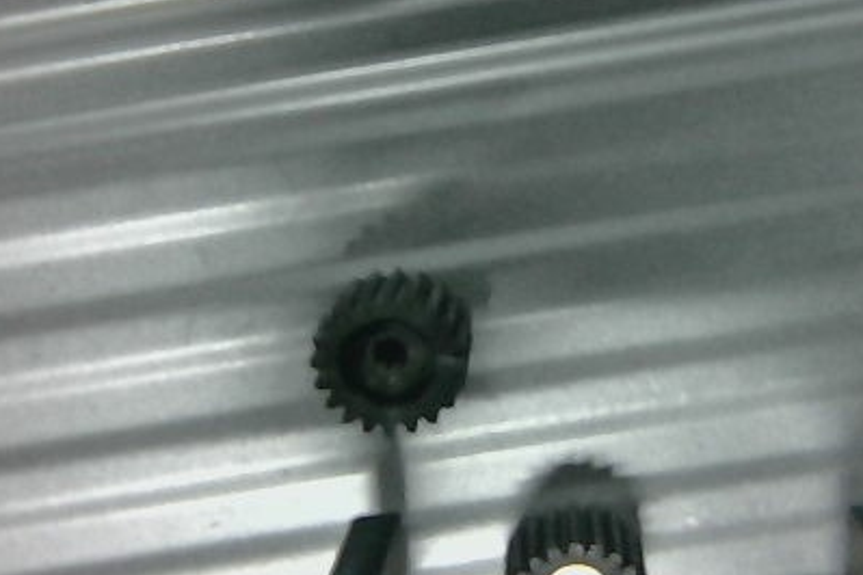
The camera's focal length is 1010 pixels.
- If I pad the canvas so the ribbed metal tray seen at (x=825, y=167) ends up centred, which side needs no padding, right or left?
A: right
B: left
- B
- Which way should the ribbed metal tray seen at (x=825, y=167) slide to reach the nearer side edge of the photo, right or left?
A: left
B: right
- B
